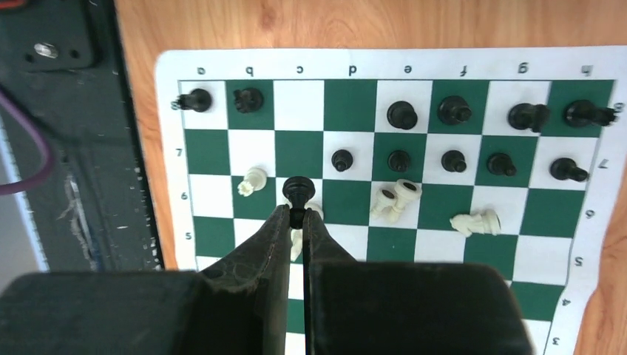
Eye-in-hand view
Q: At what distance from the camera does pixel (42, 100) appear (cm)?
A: 26.1 cm
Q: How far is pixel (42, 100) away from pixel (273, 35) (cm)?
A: 20.4 cm
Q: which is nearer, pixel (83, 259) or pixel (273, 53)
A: pixel (273, 53)
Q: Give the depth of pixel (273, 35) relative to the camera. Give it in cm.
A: 22.3 cm
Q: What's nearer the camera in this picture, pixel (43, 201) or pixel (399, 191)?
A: pixel (399, 191)
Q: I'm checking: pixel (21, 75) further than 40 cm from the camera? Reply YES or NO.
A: NO
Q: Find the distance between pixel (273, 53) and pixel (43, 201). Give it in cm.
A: 25.3 cm
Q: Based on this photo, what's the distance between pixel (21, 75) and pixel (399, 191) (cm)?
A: 31.4 cm
